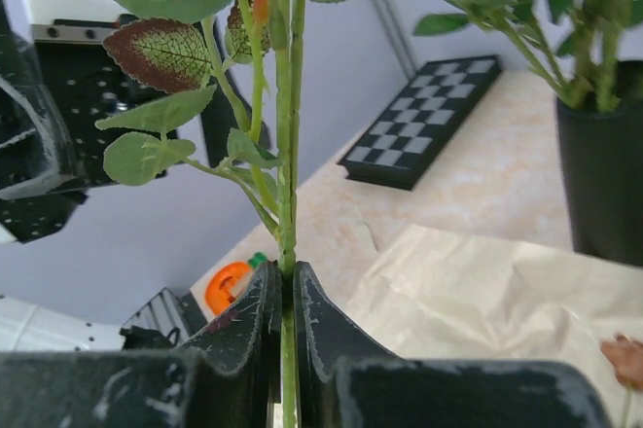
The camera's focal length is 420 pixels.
Drag the paper @ (463,297) horizontally toward the nearest side edge of the frame. Which of its sides is at the back, right or left? -> Left.
Tapping the paper @ (463,297) on its right edge sends it which way, away from the centre or toward the centre of the image? -> Toward the centre.
